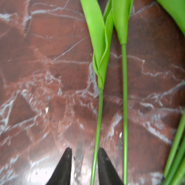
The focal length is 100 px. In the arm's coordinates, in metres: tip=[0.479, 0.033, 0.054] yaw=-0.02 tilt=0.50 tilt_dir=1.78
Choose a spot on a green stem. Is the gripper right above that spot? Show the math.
Green stem: at (98, 128)
Going straight down, the gripper lands at: (86, 134)
Gap right in the picture ≈ 0.016 m
Gap up in the picture ≈ 0.009 m
Picture right, in the arm's axes = (cos(yaw), sin(yaw)) = (cos(-0.02), sin(-0.02)) = (1.000, -0.020)
Picture up, in the arm's axes = (-sin(yaw), cos(yaw)) = (0.020, 1.000)
Move = gap right × picture right + gap up × picture up = 0.016 × (1.000, -0.020) + 0.009 × (0.020, 1.000) = (0.016, 0.009) m
New position = tip + move = (0.479, 0.033) + (0.016, 0.009) = (0.495, 0.042) m
Distance to move = √(0.016² + 0.009²) = 0.018 m
Lined up (within 0.02 m)? 0.018 < 0.02, so yes
